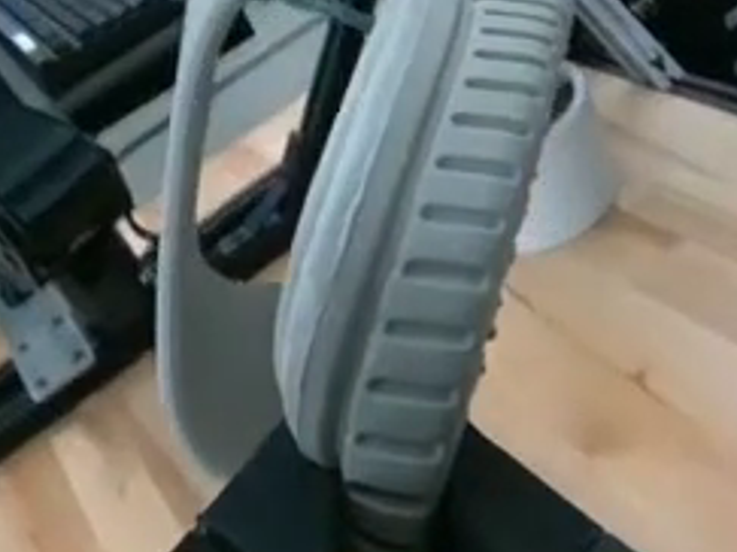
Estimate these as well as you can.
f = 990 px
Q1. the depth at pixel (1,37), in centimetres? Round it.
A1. Somewhere near 101 cm.

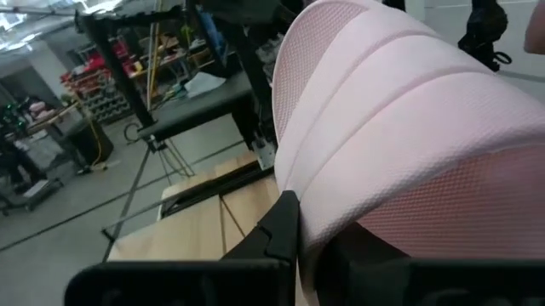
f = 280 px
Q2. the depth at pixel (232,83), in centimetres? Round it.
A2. Somewhere near 112 cm.

